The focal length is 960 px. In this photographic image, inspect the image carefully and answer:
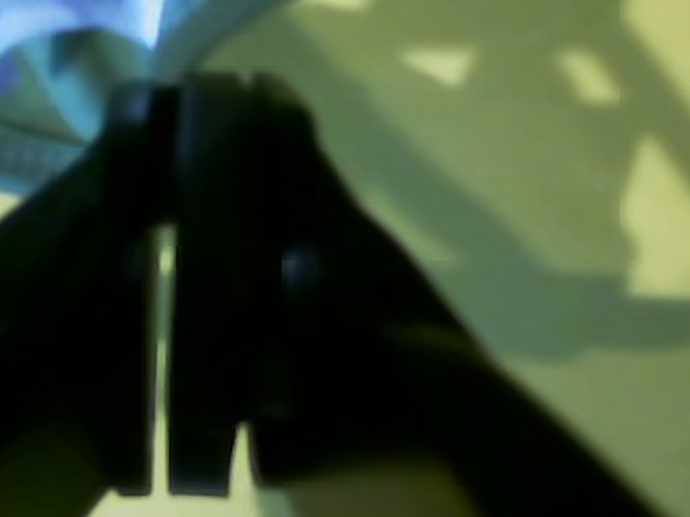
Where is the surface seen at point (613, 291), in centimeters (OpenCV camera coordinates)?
(4.4, 0.5, 17.1)

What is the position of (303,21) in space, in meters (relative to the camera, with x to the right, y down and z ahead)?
(-0.008, -0.040, 0.161)

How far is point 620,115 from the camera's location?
6.37 inches

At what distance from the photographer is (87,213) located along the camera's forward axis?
0.307 ft

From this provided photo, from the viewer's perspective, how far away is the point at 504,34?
0.523 feet

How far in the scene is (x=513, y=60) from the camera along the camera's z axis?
0.526 ft

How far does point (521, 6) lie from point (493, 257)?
42 millimetres

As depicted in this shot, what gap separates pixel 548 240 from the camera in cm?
16.8

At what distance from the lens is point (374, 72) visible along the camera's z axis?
16.2cm

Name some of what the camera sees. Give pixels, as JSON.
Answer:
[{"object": "white label", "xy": [64, 0]}]

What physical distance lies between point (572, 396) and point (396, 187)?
49 millimetres

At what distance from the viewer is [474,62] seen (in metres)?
0.161

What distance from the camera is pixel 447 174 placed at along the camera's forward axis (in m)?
0.166
